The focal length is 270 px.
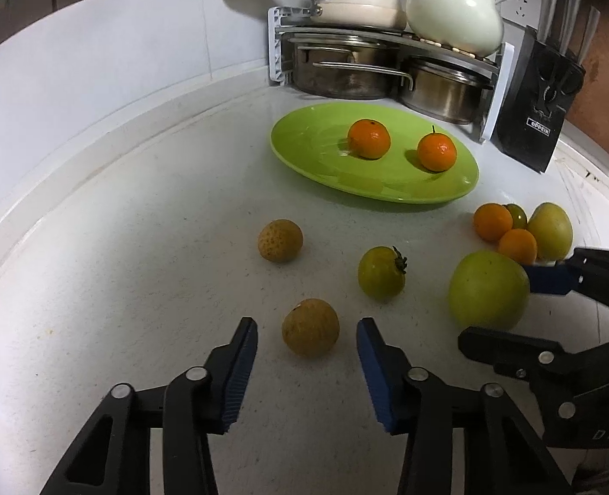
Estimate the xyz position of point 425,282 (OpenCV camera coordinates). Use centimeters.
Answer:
(7.8, 2.2, 15.8)

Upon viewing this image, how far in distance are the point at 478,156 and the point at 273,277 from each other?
0.32 meters

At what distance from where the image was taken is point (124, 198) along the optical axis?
22.3 cm

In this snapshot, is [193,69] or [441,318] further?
[193,69]

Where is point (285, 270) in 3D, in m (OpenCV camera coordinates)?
(-0.012, 0.014, 0.165)

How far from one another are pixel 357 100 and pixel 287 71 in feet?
0.54

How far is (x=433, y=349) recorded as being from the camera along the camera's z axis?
5.05 inches

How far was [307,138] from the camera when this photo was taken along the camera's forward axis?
268 millimetres

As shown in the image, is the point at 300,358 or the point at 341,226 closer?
the point at 300,358

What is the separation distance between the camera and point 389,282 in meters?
0.14

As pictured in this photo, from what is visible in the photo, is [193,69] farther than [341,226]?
Yes

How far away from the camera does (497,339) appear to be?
0.296 feet

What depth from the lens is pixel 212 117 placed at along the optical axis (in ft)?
1.16

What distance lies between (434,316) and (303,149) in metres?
0.19

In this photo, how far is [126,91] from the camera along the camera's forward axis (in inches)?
10.12

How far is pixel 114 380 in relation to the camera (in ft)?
0.36

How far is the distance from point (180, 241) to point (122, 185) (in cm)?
14.0
